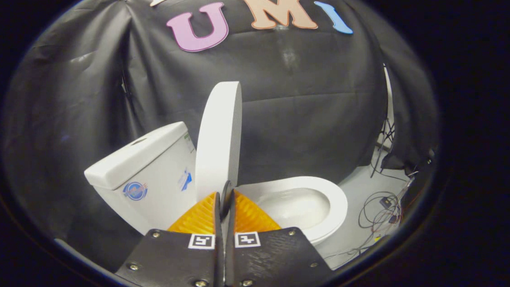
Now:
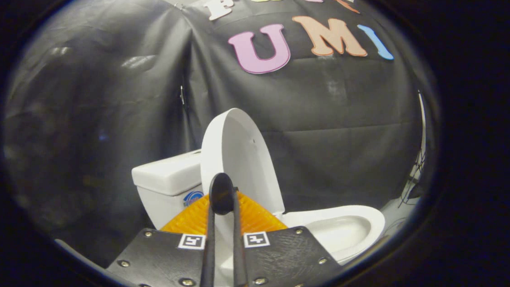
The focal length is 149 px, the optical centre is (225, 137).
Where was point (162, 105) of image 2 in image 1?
[105, 100]
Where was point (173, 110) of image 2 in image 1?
[116, 101]
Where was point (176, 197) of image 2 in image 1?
[116, 190]
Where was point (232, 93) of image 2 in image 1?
[172, 73]
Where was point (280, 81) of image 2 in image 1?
[219, 56]
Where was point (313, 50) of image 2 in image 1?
[253, 24]
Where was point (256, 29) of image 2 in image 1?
[196, 9]
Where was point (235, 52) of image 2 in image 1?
[173, 33]
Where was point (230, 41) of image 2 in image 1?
[168, 23]
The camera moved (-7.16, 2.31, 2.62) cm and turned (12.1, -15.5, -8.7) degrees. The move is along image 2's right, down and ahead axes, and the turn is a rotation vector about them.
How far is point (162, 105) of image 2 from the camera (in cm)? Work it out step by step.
In image 1: (105, 100)
Lens distortion: too large to triangulate
Depth ~ 59.1 cm
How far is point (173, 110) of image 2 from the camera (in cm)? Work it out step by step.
In image 1: (116, 101)
Lens distortion: too large to triangulate
Depth ~ 63.8 cm
